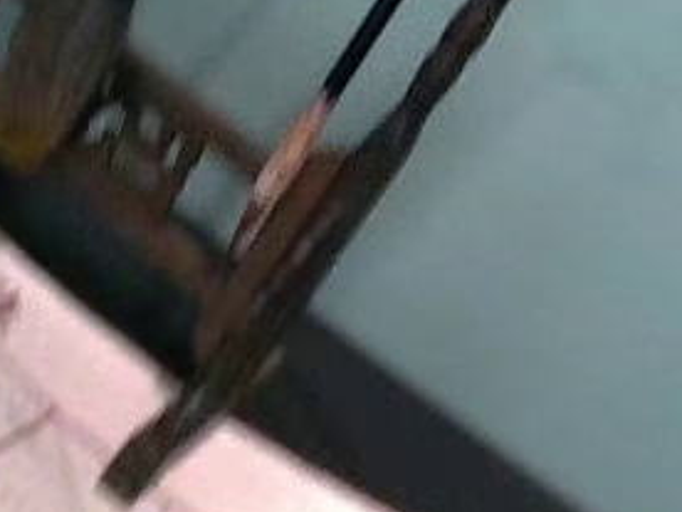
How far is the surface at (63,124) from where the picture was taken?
321 millimetres
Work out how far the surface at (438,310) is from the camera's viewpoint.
449 millimetres
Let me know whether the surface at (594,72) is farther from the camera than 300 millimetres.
yes
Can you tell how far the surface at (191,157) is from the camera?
326 millimetres
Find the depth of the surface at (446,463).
422 millimetres
